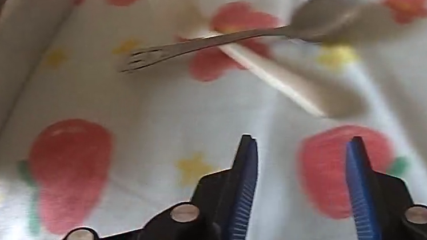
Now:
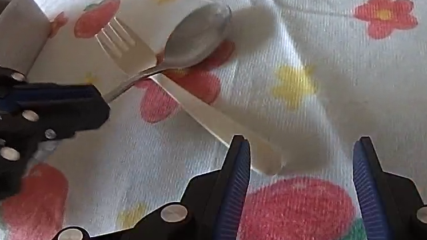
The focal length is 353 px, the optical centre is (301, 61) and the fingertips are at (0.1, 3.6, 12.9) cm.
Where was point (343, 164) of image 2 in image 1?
[385, 115]
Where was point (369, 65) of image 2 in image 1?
[396, 43]
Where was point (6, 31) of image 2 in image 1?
out of view
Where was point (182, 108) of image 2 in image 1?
[237, 67]
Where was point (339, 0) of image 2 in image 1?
out of view
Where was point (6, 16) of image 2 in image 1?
out of view
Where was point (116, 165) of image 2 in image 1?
[168, 118]
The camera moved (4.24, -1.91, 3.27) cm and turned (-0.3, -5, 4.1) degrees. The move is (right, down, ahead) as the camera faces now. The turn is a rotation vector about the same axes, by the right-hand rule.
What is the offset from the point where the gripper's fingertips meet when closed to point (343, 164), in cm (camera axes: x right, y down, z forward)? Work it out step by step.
Match in image 1: (385, 115)
Lens distortion: small
Without the rotation = (385, 115) rotated by (0.3, 5, -4.1) degrees = (422, 107)
Shift in x = 422 - 343 = 79 px
Pixels from centre = 422 - 301 = 121 px
Depth = (focal length * move right - pixels from centre * move ahead) / shift = (353 * 4.24 - 121 * 3.27) / 79 = (1496.72 - 395.67) / 79 = 1101.05 / 79 = 13.9 cm
Right of the camera: about 1.7 cm
Down from the camera: about 4.2 cm
From the fingertips = (right, down, depth) - fingertips = (1.7, 4.2, 13.9) - (0.1, 3.6, 12.9) = (1.6, 0.6, 1.0) cm
Would the fingertips close on that exact spot? maybe
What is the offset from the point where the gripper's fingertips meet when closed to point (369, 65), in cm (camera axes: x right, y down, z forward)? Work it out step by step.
Match in image 1: (396, 43)
Lens distortion: small
Without the rotation = (396, 43) rotated by (0.3, 5, -4.1) degrees = (428, 33)
Shift in x = 428 - 369 = 59 px
Pixels from centre = 428 - 301 = 127 px
Depth = (focal length * move right - pixels from centre * move ahead) / shift = (353 * 4.24 - 127 * 3.27) / 59 = (1496.72 - 415.29) / 59 = 1081.43 / 59 = 18.3 cm
Right of the camera = (x - centre x) * depth / focal length = (369 - 301) * 18.3 / 353 = 3.5 cm
Down from the camera = (y - centre y) * depth / focal length = (65 - 61) * 18.3 / 353 = 0.2 cm
From the fingertips = (right, down, depth) - fingertips = (3.5, 0.2, 18.3) - (0.1, 3.6, 12.9) = (3.4, -3.4, 5.4) cm
Would the fingertips close on that exact spot? no
